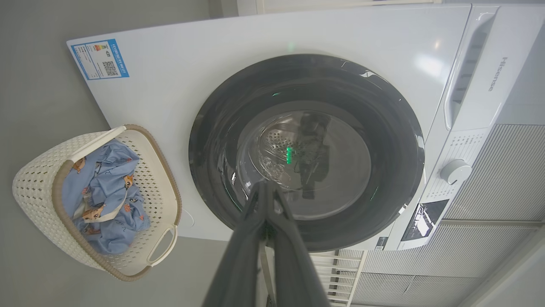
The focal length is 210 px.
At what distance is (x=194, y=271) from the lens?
881mm

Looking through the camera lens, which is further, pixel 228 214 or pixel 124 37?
pixel 228 214

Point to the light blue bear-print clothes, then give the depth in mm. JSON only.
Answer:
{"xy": [106, 187], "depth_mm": 398}

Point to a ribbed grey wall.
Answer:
(502, 170)

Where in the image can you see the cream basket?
(33, 187)

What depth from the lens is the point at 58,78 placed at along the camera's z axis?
366 millimetres

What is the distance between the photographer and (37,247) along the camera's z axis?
336 mm

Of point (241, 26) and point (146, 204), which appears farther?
point (146, 204)

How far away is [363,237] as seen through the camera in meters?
0.478

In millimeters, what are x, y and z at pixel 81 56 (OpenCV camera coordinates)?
(-348, -172, 369)

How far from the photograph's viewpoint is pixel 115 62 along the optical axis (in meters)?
0.369

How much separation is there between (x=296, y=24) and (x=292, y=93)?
101 mm

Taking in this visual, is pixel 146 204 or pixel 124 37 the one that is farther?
pixel 146 204

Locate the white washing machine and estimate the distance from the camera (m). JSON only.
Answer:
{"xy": [178, 85], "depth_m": 0.378}

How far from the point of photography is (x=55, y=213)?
28.0cm

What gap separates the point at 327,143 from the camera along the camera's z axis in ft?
1.491

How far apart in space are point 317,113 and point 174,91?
27.2 cm

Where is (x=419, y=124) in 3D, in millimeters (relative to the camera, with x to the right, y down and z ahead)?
(262, -47, 365)

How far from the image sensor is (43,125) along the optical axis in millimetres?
346

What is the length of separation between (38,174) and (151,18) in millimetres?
488

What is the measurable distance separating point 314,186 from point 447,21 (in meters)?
0.391
